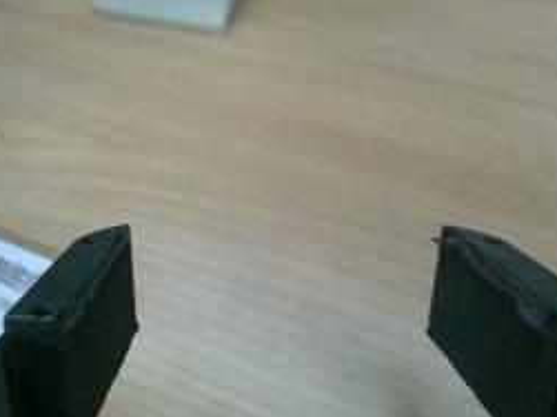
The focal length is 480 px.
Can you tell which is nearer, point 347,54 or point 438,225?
point 438,225

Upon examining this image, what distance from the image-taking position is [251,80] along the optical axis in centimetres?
20.8

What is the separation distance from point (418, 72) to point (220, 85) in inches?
3.21

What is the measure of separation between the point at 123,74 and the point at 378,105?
0.12 m

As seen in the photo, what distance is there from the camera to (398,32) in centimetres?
21.5

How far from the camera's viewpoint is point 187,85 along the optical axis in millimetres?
212

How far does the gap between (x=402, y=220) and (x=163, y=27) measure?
155mm

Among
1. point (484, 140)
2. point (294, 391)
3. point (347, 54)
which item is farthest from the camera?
point (347, 54)

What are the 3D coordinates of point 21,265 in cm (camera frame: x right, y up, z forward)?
(-8.5, -1.9, 15.2)

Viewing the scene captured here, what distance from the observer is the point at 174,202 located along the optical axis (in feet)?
0.58

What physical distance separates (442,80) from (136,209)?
5.07 inches

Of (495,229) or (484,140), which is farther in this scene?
(484,140)

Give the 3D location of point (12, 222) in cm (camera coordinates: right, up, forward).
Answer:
(-10.3, -0.6, 17.9)

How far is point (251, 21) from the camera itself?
23.2 cm

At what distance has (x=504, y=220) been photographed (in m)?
0.16

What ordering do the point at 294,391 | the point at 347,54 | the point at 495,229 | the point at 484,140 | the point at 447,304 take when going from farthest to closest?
the point at 347,54 → the point at 484,140 → the point at 495,229 → the point at 294,391 → the point at 447,304

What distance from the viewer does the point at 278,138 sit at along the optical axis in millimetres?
188

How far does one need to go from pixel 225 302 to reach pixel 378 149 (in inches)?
3.11

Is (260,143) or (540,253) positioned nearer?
(540,253)

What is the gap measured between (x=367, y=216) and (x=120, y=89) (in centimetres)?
12.6

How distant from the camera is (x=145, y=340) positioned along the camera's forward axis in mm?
147

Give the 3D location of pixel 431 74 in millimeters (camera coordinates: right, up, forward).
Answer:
(61, 53, 199)

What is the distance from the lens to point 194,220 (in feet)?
0.56
